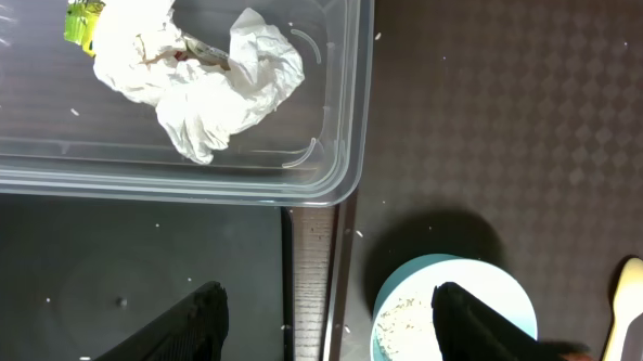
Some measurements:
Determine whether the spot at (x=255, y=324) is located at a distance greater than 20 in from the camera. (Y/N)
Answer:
N
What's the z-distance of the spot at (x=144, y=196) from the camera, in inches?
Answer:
6.5 in
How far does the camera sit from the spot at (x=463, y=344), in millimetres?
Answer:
78 mm
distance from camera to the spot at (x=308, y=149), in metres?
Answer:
0.264 m
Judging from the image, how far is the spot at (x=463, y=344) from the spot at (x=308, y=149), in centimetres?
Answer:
20.0 cm
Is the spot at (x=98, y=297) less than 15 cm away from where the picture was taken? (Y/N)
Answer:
N
